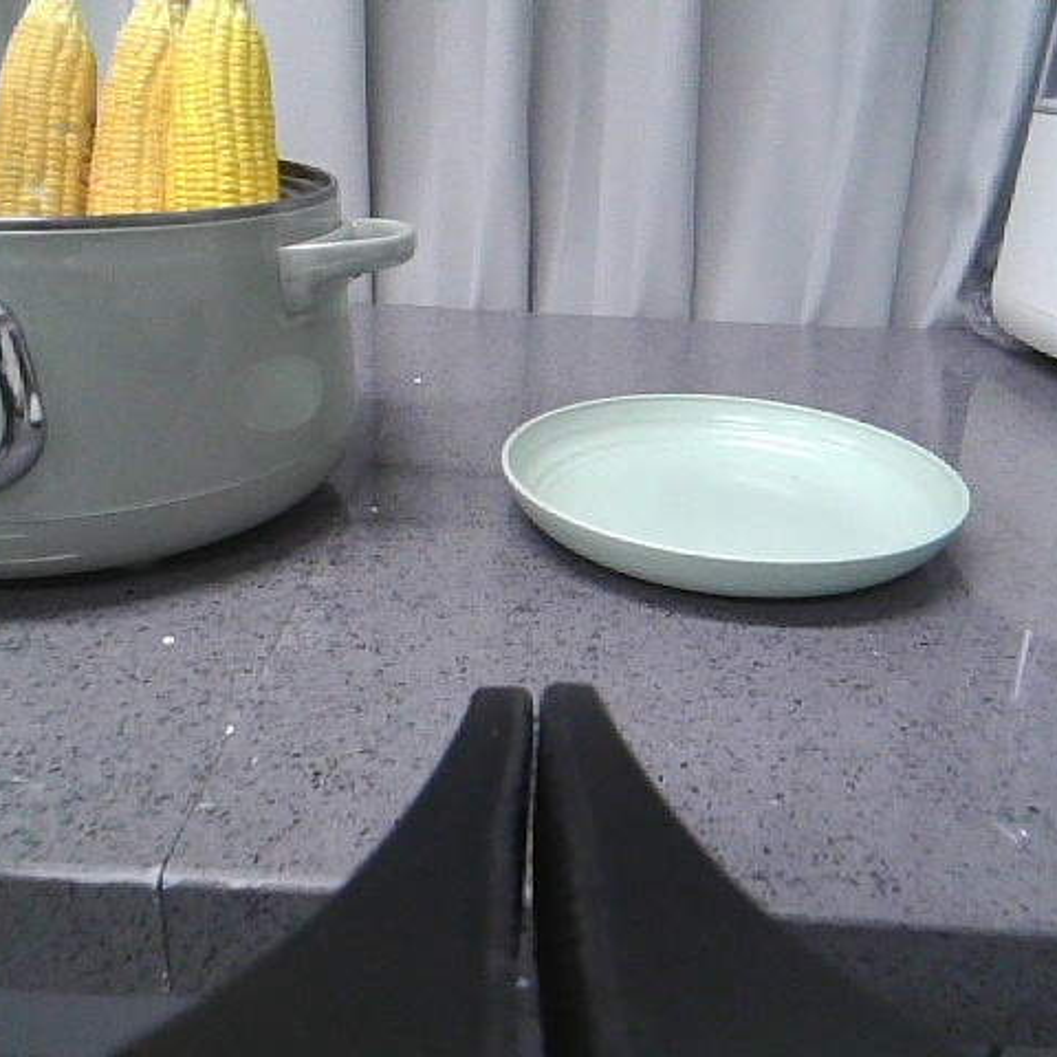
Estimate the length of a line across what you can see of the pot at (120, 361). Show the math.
Real size ≈ 12.1 cm
Endpoints: (104, 217), (143, 561)
Size in pixels = √((143 − 104)² + (561 − 217)²) = 346 px
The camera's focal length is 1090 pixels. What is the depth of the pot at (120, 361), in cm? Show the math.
Distance = focal length × real size ÷ size in pixels = 1090 × 12.1 ÷ 346 = 38.1 cm
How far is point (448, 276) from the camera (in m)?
0.87
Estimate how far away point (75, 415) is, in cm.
36.2
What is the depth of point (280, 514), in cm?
44.4
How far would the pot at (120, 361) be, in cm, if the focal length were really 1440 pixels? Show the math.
Distance = focal length × real size ÷ size in pixels = 1440 × 12.1 ÷ 346 = 50.4 cm
